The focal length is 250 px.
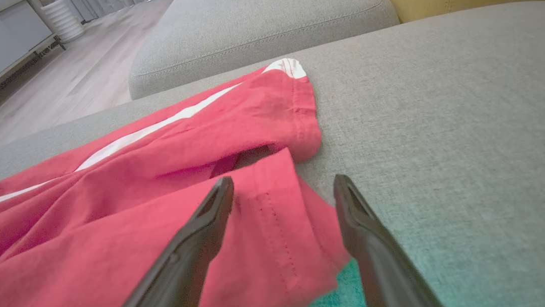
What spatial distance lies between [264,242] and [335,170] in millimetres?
64

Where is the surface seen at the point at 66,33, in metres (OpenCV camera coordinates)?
(-2.161, -1.261, 2.618)

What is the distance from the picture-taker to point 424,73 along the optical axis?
191mm

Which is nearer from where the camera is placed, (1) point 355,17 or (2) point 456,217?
(2) point 456,217

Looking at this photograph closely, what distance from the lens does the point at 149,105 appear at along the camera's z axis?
28.5cm

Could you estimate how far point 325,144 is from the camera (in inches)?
6.29

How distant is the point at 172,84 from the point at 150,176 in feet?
1.239

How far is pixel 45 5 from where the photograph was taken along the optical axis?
2.582 meters

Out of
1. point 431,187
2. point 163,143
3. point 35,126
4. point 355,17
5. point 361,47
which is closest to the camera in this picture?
point 431,187

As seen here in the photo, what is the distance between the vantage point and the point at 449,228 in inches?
4.24

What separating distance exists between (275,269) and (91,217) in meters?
0.107

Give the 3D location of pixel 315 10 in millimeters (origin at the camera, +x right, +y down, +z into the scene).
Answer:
(76, -253, 444)

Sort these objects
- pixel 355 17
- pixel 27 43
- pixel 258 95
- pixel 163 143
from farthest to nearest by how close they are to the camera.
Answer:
pixel 27 43 > pixel 355 17 > pixel 258 95 > pixel 163 143

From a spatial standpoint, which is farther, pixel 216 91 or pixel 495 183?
pixel 216 91

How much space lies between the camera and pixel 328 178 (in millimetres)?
141

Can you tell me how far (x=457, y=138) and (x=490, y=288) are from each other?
0.083 meters

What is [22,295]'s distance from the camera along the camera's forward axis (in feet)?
0.351

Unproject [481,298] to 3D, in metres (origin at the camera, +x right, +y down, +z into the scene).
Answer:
(0.081, 0.056, 0.088)

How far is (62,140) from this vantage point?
280 millimetres

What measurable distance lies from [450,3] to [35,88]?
2491mm

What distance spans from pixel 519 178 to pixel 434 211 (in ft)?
0.157

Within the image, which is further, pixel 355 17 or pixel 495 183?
pixel 355 17

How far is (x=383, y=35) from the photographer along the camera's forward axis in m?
0.266
